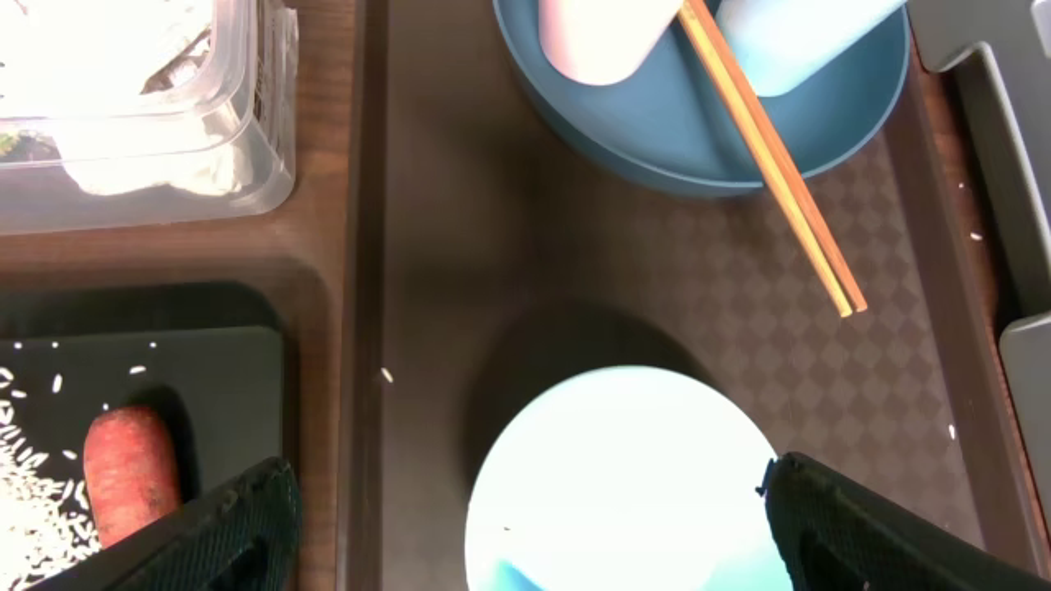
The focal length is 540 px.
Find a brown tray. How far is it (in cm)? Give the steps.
Pixel: (560, 273)
Opposite edges: (357, 294), (974, 294)
Apparent size = 974 - 357 = 617 px
True size: about 30.8 cm
Depth = focal length * true size / apparent size = 540 * 30.8 / 617 = 27.0 cm
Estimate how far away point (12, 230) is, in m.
0.23
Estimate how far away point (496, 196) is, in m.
0.26
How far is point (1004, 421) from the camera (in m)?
0.25
